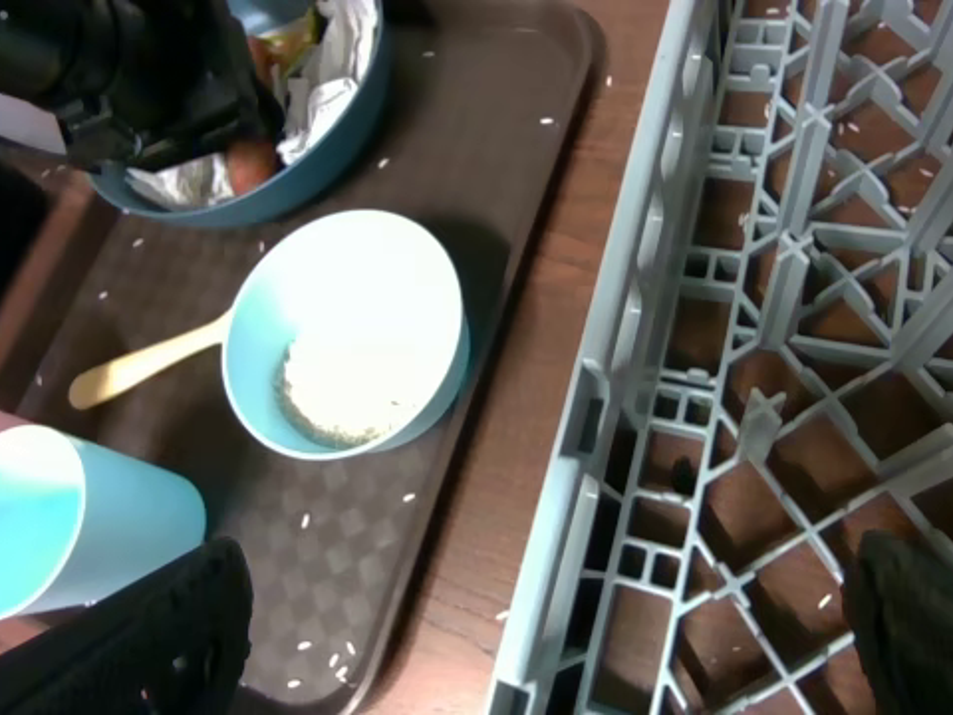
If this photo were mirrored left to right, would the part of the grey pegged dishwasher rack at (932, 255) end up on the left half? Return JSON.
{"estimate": "yes"}
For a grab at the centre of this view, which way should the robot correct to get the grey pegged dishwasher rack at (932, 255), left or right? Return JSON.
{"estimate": "right"}
